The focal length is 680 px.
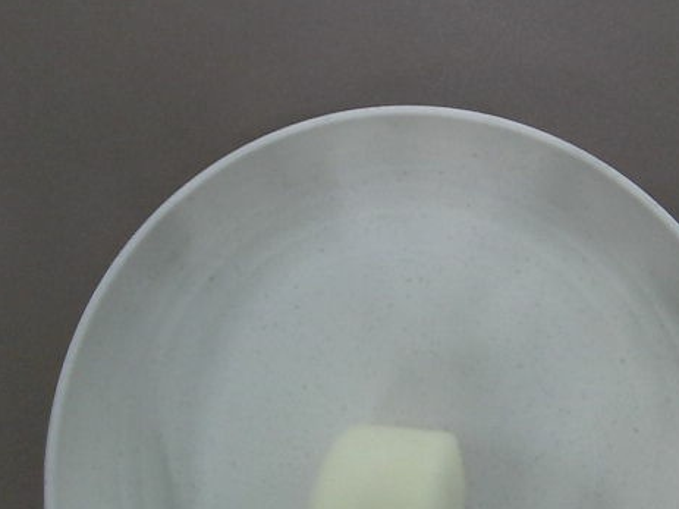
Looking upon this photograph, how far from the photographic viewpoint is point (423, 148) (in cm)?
20.1

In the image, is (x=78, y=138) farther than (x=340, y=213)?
Yes

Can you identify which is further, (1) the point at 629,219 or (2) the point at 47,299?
(2) the point at 47,299

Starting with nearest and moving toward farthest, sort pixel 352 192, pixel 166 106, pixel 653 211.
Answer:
pixel 653 211, pixel 352 192, pixel 166 106

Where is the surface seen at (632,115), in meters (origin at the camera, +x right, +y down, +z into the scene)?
(0.094, -0.045, 0.212)

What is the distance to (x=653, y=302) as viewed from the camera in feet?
0.639

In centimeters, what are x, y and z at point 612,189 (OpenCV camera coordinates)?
(7.8, -1.8, 18.9)

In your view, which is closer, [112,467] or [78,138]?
[112,467]

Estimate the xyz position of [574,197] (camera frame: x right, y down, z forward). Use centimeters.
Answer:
(6.9, -1.7, 19.6)

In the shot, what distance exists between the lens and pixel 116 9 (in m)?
0.235

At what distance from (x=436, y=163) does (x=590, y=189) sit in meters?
0.046

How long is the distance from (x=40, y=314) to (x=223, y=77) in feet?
0.323

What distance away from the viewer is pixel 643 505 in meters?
0.197

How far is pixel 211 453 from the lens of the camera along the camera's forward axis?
0.214m

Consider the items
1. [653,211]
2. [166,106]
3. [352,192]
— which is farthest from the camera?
[166,106]

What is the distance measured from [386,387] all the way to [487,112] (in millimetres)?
94

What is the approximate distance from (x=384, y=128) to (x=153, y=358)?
9.8 centimetres

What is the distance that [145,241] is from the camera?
19.8cm

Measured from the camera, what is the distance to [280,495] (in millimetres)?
211

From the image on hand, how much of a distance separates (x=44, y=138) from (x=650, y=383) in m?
0.210

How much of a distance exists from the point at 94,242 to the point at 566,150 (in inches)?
6.00

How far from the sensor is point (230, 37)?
9.04 inches

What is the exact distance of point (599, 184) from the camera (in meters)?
0.190
